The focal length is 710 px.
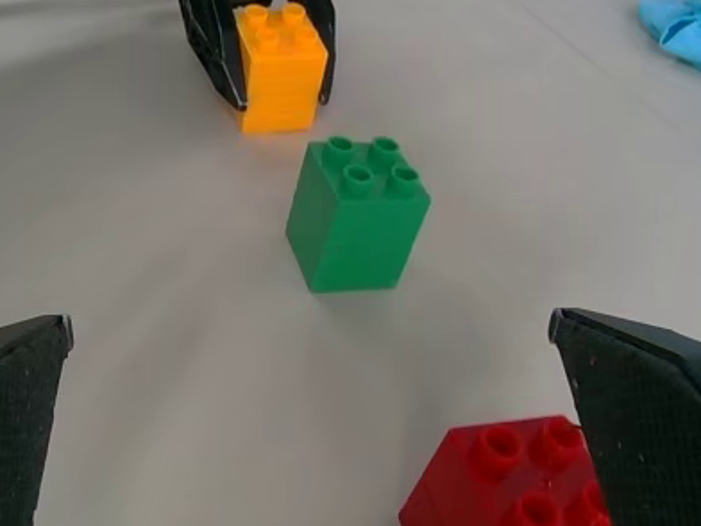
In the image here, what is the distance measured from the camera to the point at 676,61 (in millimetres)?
488

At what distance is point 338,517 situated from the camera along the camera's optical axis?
0.571 ft

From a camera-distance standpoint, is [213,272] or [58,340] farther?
[213,272]

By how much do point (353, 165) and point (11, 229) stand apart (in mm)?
111

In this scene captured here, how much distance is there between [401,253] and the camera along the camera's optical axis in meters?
0.234

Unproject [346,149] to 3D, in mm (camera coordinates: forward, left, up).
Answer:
(225, 2, 36)

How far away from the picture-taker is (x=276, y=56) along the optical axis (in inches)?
10.71

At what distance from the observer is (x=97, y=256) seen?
21.9 centimetres

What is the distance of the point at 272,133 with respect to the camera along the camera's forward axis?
0.296 metres

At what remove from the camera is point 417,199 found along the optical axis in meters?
0.221

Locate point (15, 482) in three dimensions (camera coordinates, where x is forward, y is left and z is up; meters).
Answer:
(0.077, 0.038, -0.025)

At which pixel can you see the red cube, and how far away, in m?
(515, 519), 0.142 m

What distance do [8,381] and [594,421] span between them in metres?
0.073

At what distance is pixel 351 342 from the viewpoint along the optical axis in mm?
220

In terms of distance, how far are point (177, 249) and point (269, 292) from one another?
0.111 ft

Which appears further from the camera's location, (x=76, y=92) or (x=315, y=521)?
(x=76, y=92)

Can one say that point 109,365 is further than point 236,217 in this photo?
No

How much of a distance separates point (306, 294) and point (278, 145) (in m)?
0.084
